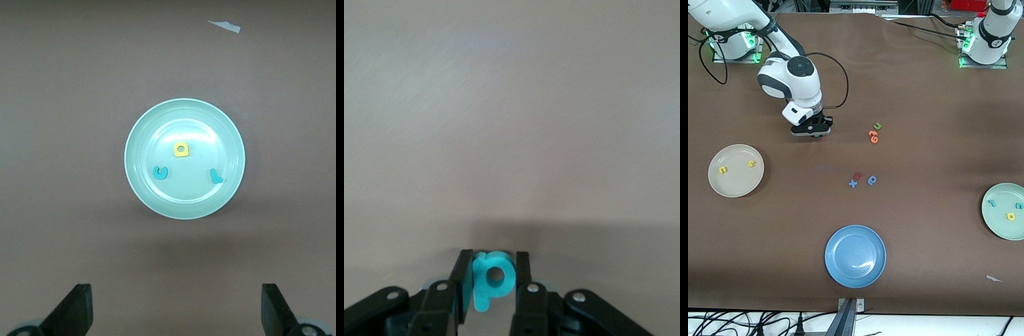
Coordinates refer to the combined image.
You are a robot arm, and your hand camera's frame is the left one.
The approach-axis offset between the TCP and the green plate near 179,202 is 12.9 in.
